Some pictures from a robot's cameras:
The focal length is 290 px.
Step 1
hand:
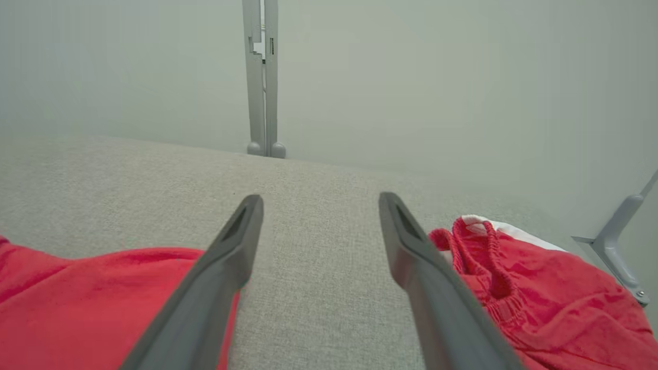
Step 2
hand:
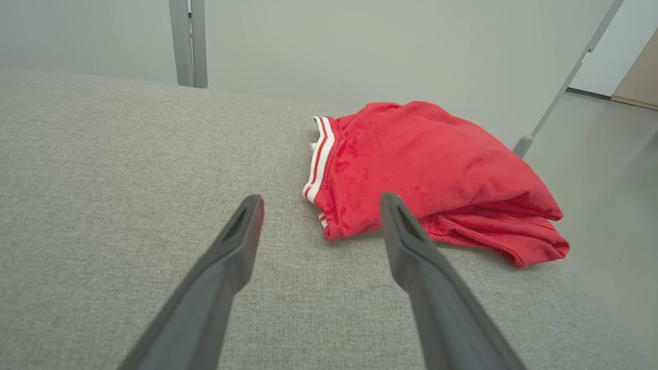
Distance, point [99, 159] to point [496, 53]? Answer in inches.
34.0
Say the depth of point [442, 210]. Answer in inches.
9.7
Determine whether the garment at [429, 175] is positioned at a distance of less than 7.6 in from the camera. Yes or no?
no
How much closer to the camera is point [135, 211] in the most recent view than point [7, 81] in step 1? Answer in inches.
21.6
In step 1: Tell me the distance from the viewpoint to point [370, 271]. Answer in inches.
11.1
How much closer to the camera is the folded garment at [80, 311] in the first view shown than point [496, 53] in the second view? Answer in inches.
22.3
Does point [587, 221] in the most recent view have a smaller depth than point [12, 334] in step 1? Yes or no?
no
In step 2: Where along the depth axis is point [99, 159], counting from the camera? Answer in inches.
9.5
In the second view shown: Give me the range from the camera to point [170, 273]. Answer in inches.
7.2
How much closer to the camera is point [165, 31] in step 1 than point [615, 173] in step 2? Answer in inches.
38.0
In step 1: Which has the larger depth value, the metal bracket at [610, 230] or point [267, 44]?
metal bracket at [610, 230]
